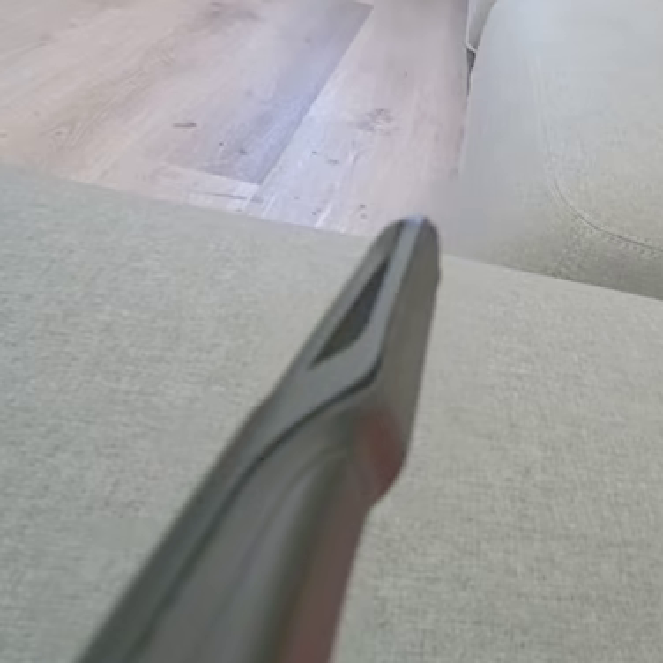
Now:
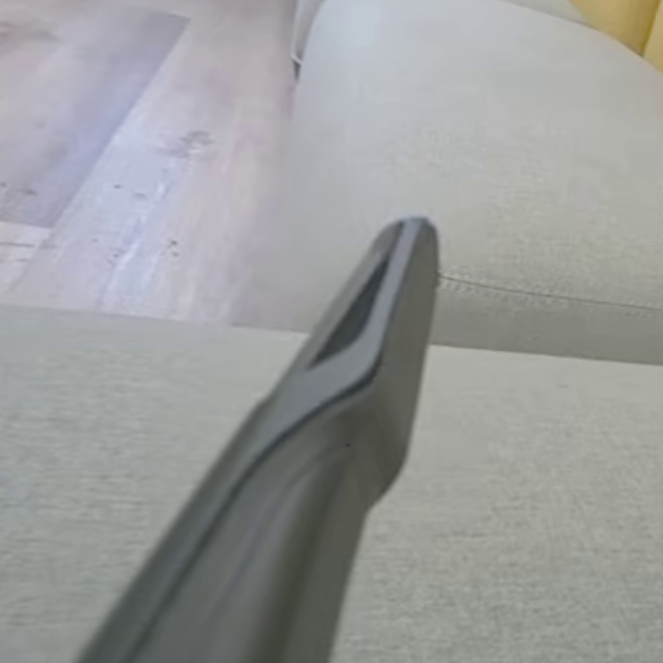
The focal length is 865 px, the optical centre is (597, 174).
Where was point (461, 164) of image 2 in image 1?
[642, 143]
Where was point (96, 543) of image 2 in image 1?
hidden
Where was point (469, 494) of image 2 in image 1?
out of view
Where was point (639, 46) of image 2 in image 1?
out of view
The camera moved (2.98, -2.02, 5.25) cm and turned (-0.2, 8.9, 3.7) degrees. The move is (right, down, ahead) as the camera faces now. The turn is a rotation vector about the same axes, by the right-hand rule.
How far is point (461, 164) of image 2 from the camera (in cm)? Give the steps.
Same point in image 1: (642, 143)
Lens distortion: small
With the camera's turn undone = (642, 143) rotated by (0.2, -8.9, -3.7) degrees = (505, 141)
Shift in x = 505 - 461 = 44 px
Pixels from centre = 505 - 597 = -92 px
Depth = (focal length · move right - pixels from centre · move ahead) / shift = (865 · 2.98 - (-92) · 5.25) / 44 = (2577.7 - (-483)) / 44 = 3060.7 / 44 = 69.6 cm
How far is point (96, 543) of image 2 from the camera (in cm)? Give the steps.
Same point in image 1: hidden, so can't triangulate
Estimated depth ≈ 23.4 cm
